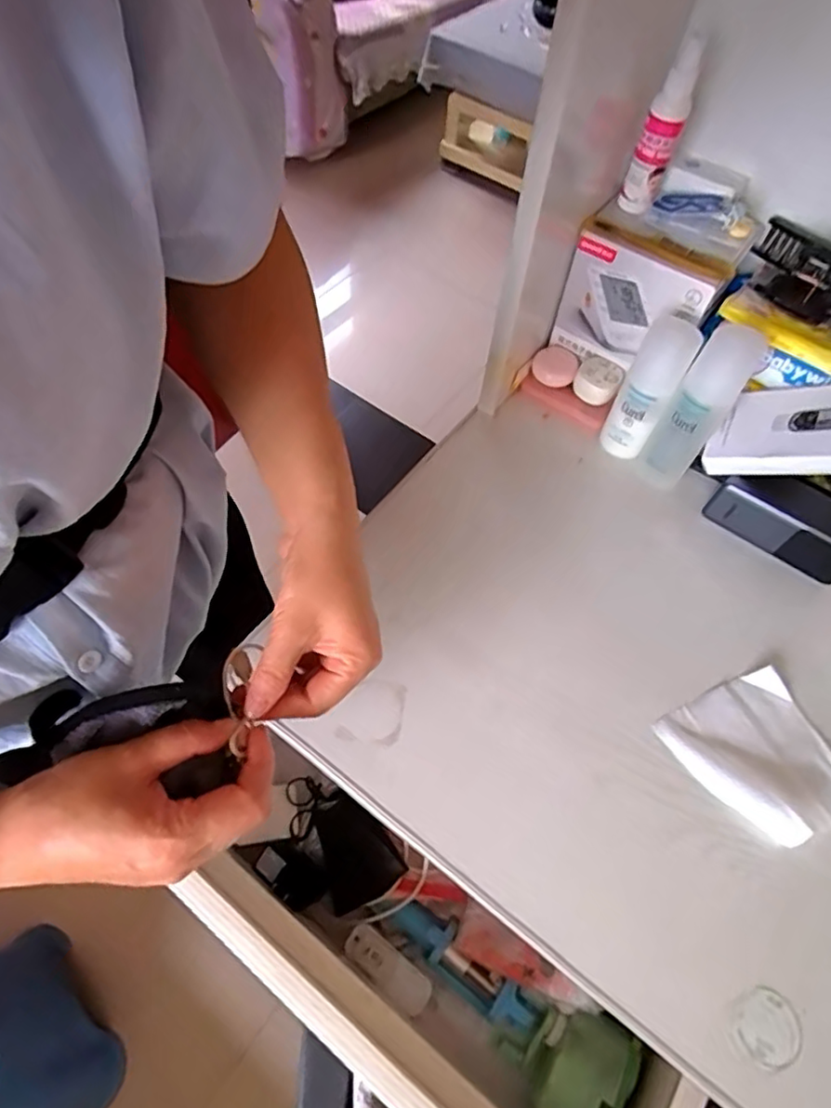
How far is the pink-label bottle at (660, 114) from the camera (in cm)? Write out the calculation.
Opposite edges: (700, 36), (628, 213)
True span: about 16.3 cm
Apparent span = sqrt((700 - 628)^2 + (213 - 36)^2) = 191 px
Focal length: about 590 px
Distance from the camera = focal length * true span / apparent span = 590 * 16.3 / 191 = 50.4 cm
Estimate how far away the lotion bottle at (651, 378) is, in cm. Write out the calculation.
Opposite edges: (684, 319), (611, 455)
True span: about 14.7 cm
Apparent span = sqrt((684 - 611)^2 + (455 - 319)^2) = 154 px
Distance from the camera = focal length * true span / apparent span = 590 * 14.7 / 154 = 56.3 cm
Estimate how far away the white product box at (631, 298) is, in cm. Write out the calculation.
Opposite edges: (575, 245), (719, 298)
True span: about 15.0 cm
Apparent span = sqrt((719 - 575)^2 + (298 - 245)^2) = 153 px
Distance from the camera = focal length * true span / apparent span = 590 * 15.0 / 153 = 57.8 cm
